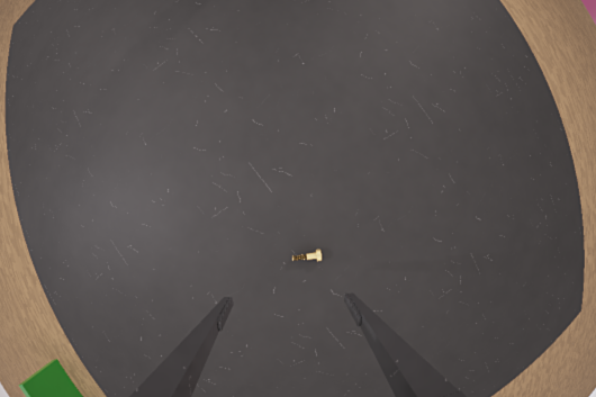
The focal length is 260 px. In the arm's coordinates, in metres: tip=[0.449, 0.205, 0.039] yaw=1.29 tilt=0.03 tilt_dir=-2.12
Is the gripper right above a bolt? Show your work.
Bolt: at (309, 255)
Where the gripper would land: (290, 260)
Offset right in the image ≈ 0.019 m
Offset up in the image ≈ 0.007 m
Image right, in the arm's axes = (cos(yaw), sin(yaw)) = (cos(1.29), sin(1.29)) = (0.277, 0.961)
Image up, in the arm's axes = (-sin(yaw), cos(yaw)) = (-0.961, 0.277)
Move = offset right · image right + offset up · image up = 0.019 · (0.277, 0.961) + 0.007 · (-0.961, 0.277) = (-0.001, 0.020) m
Target = tip + move = (0.449, 0.205) + (-0.001, 0.020) = (0.448, 0.225) m
Distance to move = √((-0.001)² + 0.020²) = 0.02002 m
Lined up (within 0.02 m)? 0.02002 ≥ 0.02, so no
